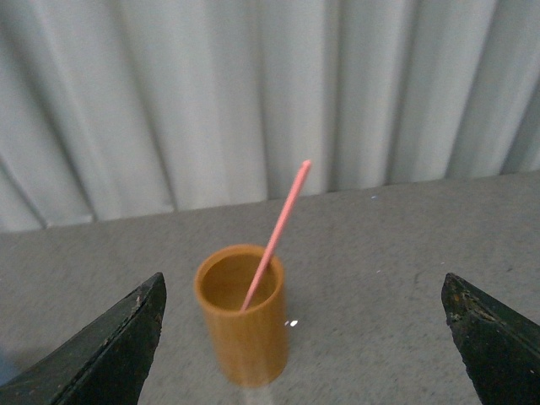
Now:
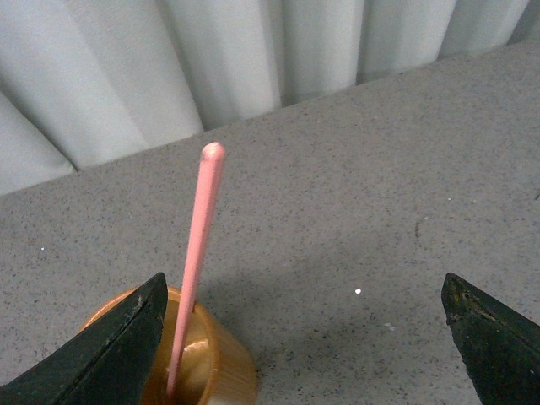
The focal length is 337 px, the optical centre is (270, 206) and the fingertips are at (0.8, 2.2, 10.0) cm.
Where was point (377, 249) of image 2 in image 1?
[385, 286]
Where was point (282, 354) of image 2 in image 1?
[308, 341]
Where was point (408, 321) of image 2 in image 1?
[404, 334]
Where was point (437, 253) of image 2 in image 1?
[430, 295]
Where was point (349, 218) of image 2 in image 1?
[367, 265]
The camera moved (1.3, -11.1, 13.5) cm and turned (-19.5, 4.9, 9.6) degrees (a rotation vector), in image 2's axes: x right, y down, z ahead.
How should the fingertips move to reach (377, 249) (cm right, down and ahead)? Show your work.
Same point in image 1: (385, 286)
Lens distortion: small
With the camera's turn undone = (385, 286) rotated by (19.5, -4.9, -9.6) degrees = (354, 152)
Disparity in y = 152 − 249 = -97 px
Pixels from centre = 152 − 206 = -54 px
Depth = (focal length × move down − pixels from centre × move ahead) ÷ disparity = (337 × (-11.1) − (-54) × 13.5) ÷ (-97) = (-3740.7 − (-729)) ÷ (-97) = -3011.7 ÷ (-97) = 31.0 cm
Right of the camera = (x − centre x) × depth ÷ focal length = (377 − 270) × 31.0 ÷ 337 = 9.8 cm
Down from the camera = (y − centre y) × depth ÷ focal length = (249 − 206) × 31.0 ÷ 337 = 4.0 cm
Offset = (right, down, depth) − fingertips = (9.8, 4.0, 31.0) − (0.8, 2.2, 10.0) = (9.0, 1.8, 21.0) cm
Would the fingertips close on that exact spot? no
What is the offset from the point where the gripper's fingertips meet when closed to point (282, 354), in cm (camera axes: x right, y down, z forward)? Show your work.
Same point in image 1: (308, 341)
Lens distortion: small
With the camera's turn undone = (308, 341) rotated by (19.5, -4.9, -9.6) degrees = (288, 215)
Disparity in y = 215 − 354 = -139 px
Pixels from centre = 215 − 206 = 9 px
Depth = (focal length × move down − pixels from centre × move ahead) ÷ disparity = (337 × (-11.1) − 9 × 13.5) ÷ (-139) = (-3740.7 − 121.5) ÷ (-139) = -3862.2 ÷ (-139) = 27.8 cm
Right of the camera = (x − centre x) × depth ÷ focal length = (282 − 270) × 27.8 ÷ 337 = 1.0 cm
Down from the camera = (y − centre y) × depth ÷ focal length = (354 − 206) × 27.8 ÷ 337 = 12.2 cm
Offset = (right, down, depth) − fingertips = (1.0, 12.2, 27.8) − (0.8, 2.2, 10.0) = (0.2, 10.0, 17.8) cm
Would the fingertips close on that exact spot? no
